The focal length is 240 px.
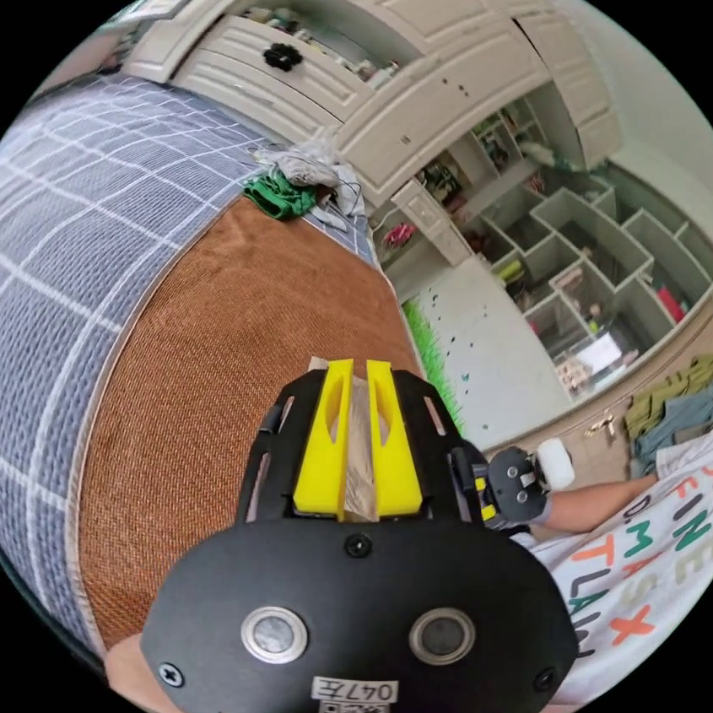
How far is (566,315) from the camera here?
148.4cm

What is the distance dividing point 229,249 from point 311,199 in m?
0.714

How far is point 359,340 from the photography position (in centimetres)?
68.6

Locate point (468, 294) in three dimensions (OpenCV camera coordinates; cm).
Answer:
(110.2, -62.0, 213.5)

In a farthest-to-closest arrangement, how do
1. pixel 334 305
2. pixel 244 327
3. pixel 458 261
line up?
pixel 458 261
pixel 334 305
pixel 244 327

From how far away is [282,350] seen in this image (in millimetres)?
458

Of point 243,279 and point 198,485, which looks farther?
point 243,279

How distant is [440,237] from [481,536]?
2.411 m

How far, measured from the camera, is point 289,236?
2.383 ft

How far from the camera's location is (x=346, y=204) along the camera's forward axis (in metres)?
1.322

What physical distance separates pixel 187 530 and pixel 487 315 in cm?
228.8

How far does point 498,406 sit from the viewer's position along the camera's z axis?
5.352 feet

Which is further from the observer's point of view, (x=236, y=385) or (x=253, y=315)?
(x=253, y=315)

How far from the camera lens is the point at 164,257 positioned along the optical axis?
34.7 cm

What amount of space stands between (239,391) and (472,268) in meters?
2.478

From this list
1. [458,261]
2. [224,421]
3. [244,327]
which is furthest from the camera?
[458,261]

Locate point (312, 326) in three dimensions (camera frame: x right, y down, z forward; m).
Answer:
(-0.106, -0.074, 0.566)

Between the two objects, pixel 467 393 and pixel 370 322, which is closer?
pixel 370 322

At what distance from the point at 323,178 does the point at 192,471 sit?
1.365 meters

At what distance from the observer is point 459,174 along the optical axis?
212.9 centimetres

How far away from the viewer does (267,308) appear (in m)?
0.490

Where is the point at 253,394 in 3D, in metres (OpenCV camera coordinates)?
(-0.167, 0.060, 0.360)

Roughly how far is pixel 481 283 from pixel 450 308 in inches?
15.77
